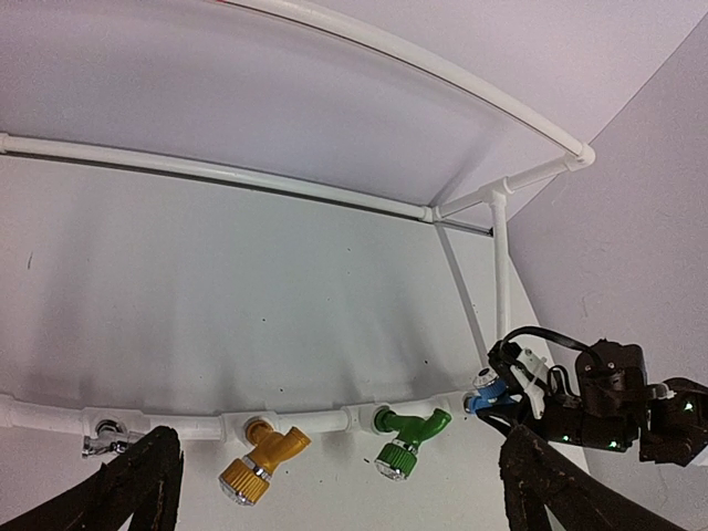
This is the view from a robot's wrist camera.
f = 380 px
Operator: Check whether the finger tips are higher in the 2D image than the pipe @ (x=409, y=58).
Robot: no
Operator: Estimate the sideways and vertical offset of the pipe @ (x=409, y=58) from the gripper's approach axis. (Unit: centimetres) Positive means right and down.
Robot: (6.1, -12.2)
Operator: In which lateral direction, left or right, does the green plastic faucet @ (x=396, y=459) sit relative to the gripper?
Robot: right
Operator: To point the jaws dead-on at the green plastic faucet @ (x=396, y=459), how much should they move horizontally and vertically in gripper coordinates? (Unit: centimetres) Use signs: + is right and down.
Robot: (5.0, 23.0)
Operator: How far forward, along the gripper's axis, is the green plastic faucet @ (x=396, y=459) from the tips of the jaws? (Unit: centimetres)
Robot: 15.1
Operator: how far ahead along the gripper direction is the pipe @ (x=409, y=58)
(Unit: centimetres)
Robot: 31.1
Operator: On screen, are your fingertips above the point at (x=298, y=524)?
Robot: yes
